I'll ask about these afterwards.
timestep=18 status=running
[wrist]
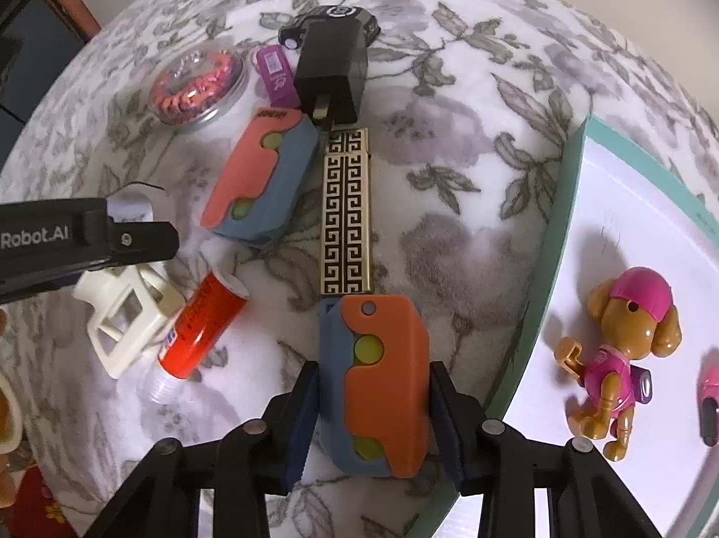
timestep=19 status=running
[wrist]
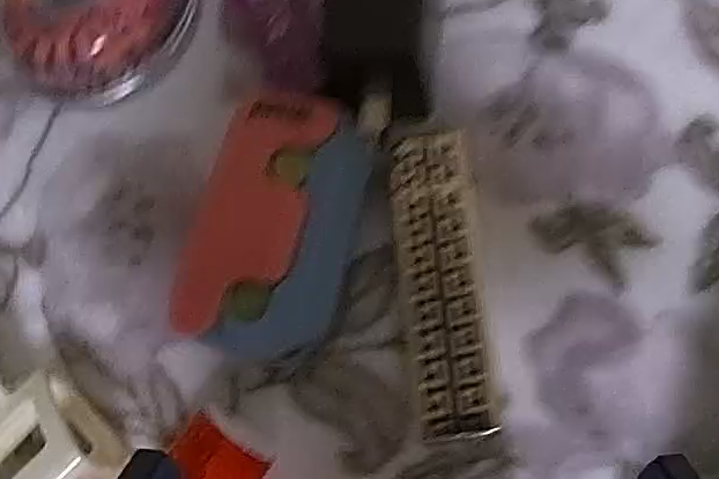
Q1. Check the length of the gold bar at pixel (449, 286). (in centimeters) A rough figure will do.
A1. 8cm.

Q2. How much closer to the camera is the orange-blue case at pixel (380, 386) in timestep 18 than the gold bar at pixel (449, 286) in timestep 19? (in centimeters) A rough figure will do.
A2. 8cm.

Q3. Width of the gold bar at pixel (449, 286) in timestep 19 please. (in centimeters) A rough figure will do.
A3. 2cm.

